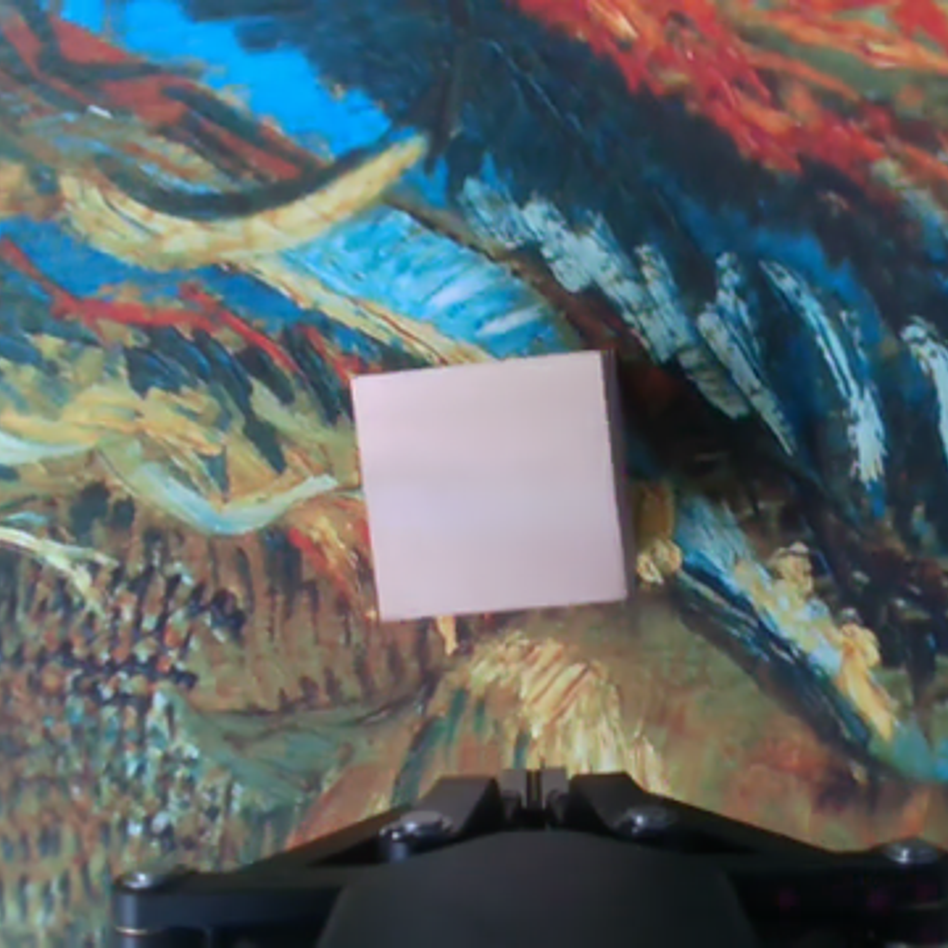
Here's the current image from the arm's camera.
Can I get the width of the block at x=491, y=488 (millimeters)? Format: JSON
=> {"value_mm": 61}
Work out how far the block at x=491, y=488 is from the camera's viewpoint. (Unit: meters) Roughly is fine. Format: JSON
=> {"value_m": 0.28}
